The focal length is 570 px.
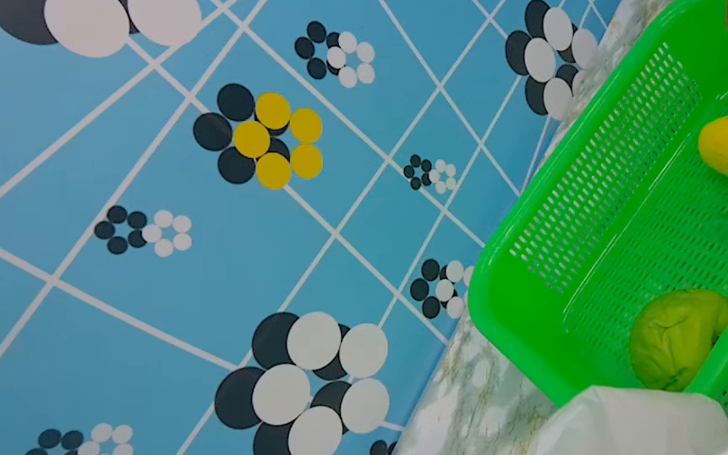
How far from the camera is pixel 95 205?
0.537 meters

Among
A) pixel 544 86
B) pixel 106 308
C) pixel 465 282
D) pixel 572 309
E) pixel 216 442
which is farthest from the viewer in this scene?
pixel 544 86

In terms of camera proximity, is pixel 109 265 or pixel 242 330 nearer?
pixel 109 265

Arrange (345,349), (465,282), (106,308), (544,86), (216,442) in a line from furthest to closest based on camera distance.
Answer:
(544,86) > (465,282) > (345,349) > (216,442) > (106,308)

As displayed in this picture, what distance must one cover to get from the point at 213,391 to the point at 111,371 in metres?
0.083

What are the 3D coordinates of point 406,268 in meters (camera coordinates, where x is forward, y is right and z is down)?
(0.656, 0.055, 0.043)

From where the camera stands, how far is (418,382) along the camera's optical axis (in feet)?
2.168

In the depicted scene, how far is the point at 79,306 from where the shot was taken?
20.97 inches

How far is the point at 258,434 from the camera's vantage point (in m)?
0.590

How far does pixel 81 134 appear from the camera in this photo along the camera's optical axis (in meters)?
0.533

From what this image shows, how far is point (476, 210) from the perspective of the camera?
0.695 metres

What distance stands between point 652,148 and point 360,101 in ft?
1.014

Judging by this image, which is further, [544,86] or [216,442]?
[544,86]

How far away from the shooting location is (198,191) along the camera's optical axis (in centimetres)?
56.8

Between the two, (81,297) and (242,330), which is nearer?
(81,297)

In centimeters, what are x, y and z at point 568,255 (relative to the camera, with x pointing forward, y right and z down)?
(51.1, 19.6, 2.5)

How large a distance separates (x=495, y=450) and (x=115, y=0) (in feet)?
1.583

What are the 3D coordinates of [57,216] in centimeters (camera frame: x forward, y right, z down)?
(52.6, -23.0, -0.8)

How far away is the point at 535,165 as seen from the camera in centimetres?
73.3

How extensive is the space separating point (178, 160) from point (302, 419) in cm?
26.2

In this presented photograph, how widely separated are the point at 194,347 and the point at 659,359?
1.342ft

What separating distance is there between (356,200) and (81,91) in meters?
0.248

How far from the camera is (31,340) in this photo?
0.520 meters
